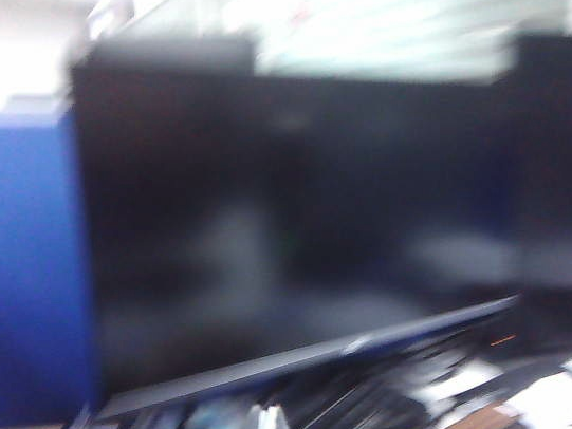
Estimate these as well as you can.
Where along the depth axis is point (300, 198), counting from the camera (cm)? It's roughly 55.3 cm from the lens.
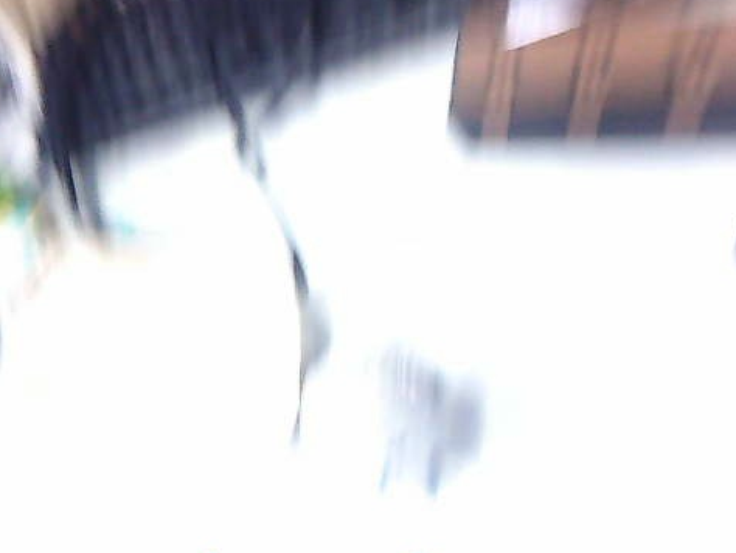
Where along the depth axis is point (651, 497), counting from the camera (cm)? It's roughly 27.7 cm from the lens.
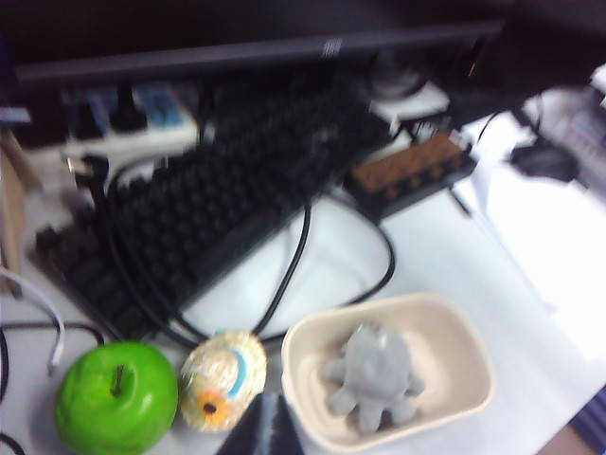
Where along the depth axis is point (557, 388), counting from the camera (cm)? It's roughly 44.6 cm from the lens.
